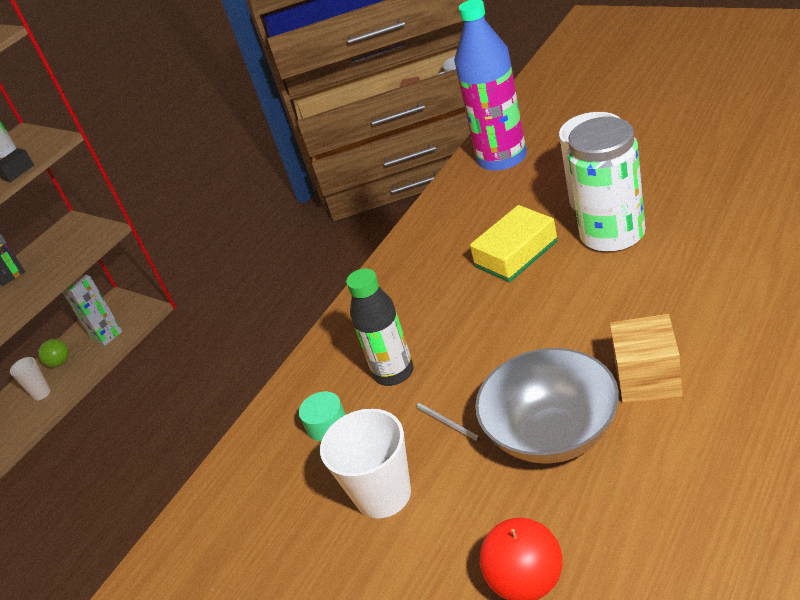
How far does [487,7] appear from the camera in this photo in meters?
3.578

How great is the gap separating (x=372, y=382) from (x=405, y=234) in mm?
257

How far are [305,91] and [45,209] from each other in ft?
3.895

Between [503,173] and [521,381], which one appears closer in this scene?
[521,381]

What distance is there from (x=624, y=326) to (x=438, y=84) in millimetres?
1681

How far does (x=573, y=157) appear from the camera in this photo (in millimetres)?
1033

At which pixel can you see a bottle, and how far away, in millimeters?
(488,92), 1194 millimeters

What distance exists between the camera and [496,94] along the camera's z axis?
119.8 centimetres

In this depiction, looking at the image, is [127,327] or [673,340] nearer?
[673,340]

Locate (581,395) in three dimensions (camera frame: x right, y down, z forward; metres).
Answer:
(0.177, 0.093, 0.925)

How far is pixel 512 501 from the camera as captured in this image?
0.866 m

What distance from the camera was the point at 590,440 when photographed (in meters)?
0.837

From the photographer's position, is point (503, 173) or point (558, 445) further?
point (503, 173)

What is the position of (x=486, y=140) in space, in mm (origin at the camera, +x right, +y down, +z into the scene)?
(113, -208, 1243)

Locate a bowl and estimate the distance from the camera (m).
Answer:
[547,404], 0.937 m

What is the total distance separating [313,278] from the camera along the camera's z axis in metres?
2.575

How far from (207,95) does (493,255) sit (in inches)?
107.72

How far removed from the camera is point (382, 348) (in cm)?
97.9

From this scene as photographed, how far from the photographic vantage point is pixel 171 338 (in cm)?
252.7
